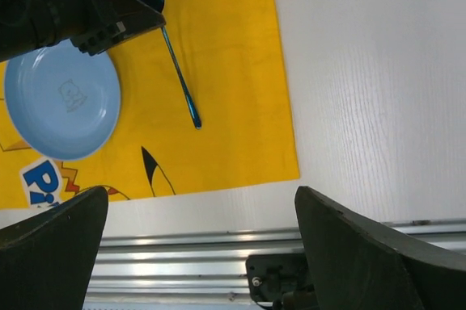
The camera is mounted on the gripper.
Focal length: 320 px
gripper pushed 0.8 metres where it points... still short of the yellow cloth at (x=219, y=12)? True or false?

false

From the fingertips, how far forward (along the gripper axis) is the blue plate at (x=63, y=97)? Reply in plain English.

Measured along the approach axis, the fingertips are short of the blue plate at (x=63, y=97) by 0.290 metres.

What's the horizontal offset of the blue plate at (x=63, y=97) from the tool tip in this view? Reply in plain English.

Relative to the jaws, the side-to-side position of the blue plate at (x=63, y=97) is 0.217 metres to the left.

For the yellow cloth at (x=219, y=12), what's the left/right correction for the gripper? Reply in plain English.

The lateral shift required before the jaws line up with the yellow cloth at (x=219, y=12) is 0.020 metres to the right.

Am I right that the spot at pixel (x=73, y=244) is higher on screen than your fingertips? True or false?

False.

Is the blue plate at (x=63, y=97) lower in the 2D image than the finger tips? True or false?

False.

